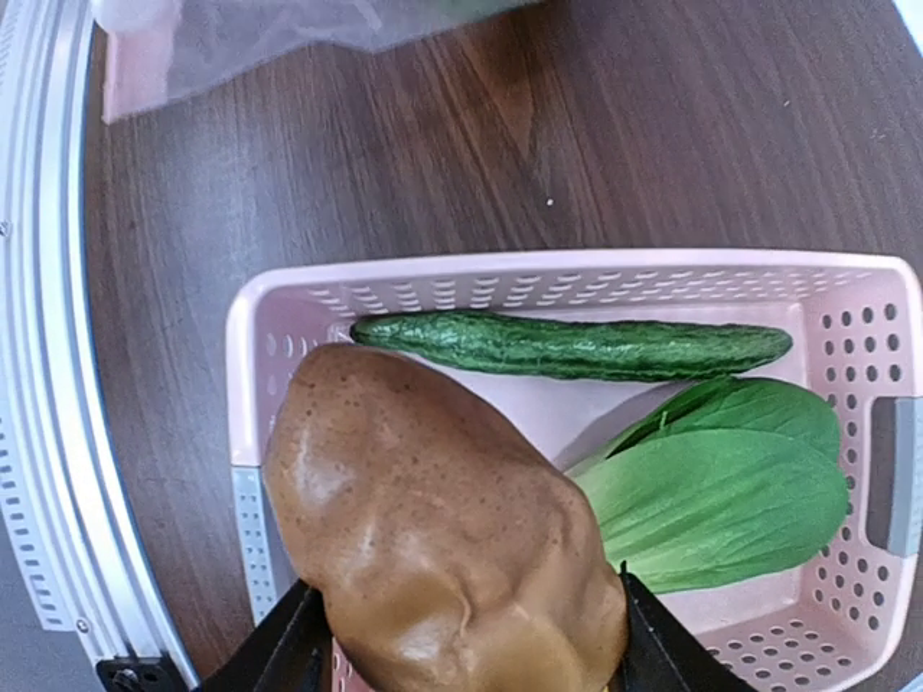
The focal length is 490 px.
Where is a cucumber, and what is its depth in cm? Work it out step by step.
Location: (576, 346)
Edge pixels: (569, 380), (572, 324)
Size in pixels = √((572 − 569)² + (380 − 324)²) = 56 px
True size ≈ 2.5 cm
Depth = focal length × true size / size in pixels = 490 × 2.5 / 56 = 21.9 cm
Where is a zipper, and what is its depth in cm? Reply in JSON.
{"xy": [133, 80], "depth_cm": 23.8}
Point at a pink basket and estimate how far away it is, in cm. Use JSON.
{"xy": [576, 271], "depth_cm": 16.5}
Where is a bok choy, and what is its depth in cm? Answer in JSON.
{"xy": [721, 483], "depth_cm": 17.5}
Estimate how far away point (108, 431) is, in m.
0.227
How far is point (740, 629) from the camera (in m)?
0.220
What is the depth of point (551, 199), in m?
0.242
